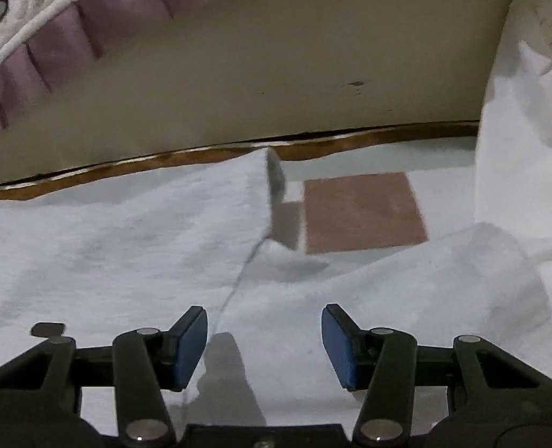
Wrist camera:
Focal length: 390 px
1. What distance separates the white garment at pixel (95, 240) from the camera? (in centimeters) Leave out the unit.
24.2
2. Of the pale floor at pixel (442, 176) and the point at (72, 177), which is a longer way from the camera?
point at (72, 177)
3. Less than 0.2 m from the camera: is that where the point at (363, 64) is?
no
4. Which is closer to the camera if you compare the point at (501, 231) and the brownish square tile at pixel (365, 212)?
point at (501, 231)
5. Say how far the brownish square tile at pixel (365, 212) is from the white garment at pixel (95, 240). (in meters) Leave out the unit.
0.174
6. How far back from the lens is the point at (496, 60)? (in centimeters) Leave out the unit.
22.8
